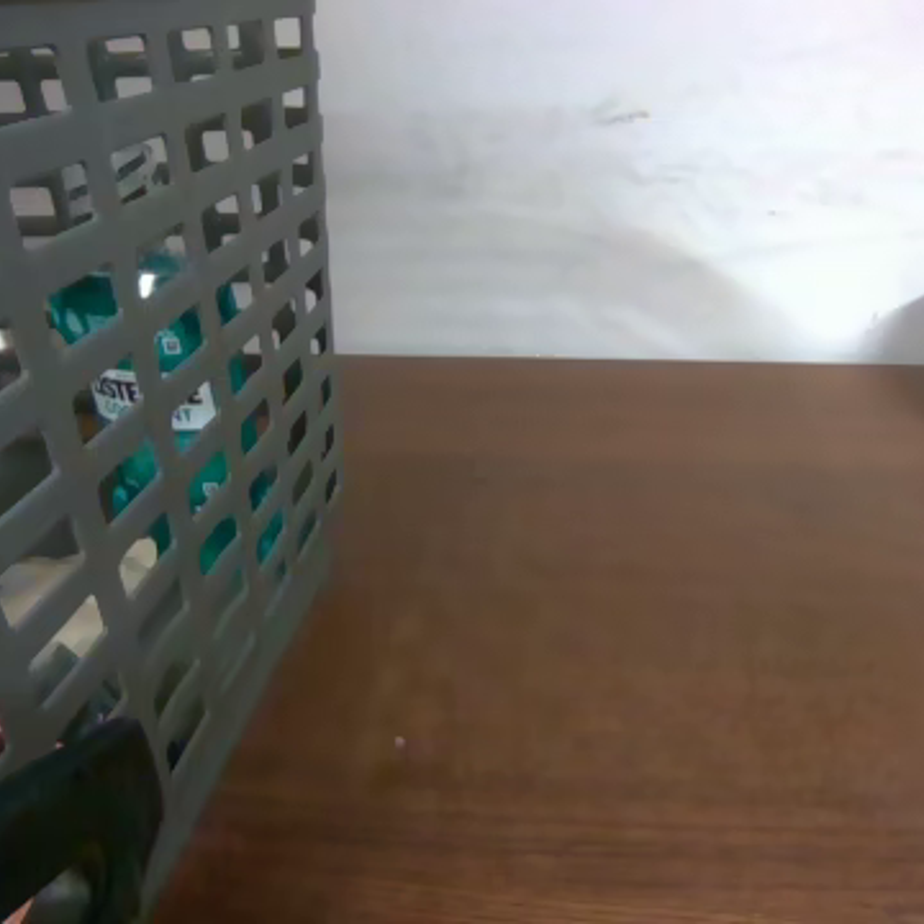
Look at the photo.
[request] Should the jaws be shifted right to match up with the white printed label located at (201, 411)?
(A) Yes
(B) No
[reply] B
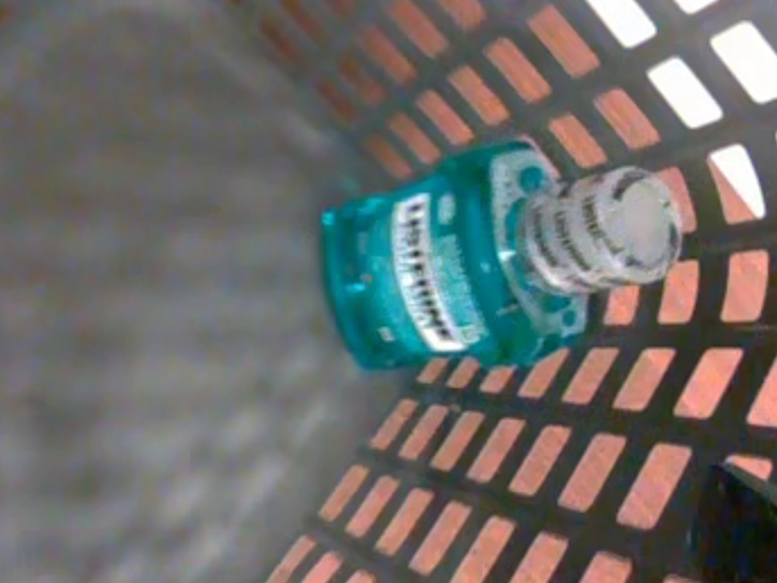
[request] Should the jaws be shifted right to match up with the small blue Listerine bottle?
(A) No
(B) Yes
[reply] B
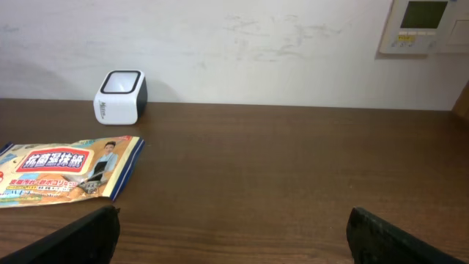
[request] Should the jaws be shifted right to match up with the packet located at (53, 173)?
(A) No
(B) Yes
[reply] A
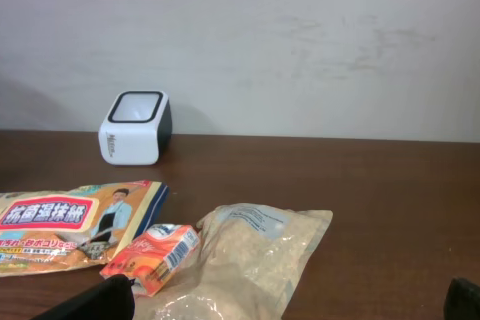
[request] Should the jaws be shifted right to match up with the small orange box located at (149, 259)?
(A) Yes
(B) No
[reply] B
